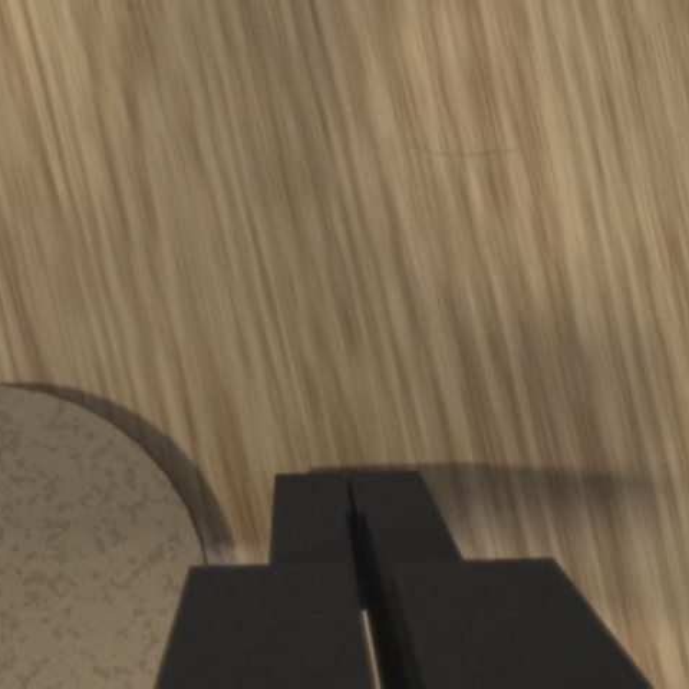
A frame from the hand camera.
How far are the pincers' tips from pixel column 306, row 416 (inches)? That's about 0.9 in.
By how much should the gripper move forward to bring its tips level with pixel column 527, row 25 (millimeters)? 23 mm or so.
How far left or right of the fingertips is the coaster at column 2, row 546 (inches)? Should be 2.8 in left.
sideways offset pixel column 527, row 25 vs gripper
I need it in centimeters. Roughly 3.9 cm right for pixel column 527, row 25.
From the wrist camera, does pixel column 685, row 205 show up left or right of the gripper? Right for pixel column 685, row 205.
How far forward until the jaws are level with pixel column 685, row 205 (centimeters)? 1.8 cm along the approach axis.
